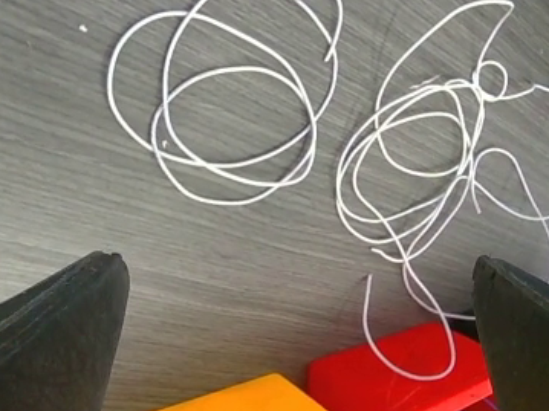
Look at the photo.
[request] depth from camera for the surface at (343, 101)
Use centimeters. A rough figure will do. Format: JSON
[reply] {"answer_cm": 30}
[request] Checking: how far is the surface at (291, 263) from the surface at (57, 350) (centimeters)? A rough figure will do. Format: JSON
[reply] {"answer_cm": 20}
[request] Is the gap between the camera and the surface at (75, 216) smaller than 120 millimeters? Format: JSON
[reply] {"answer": false}
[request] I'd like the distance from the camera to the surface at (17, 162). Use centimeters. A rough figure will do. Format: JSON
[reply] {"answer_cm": 23}
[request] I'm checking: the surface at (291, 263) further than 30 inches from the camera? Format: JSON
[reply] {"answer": false}
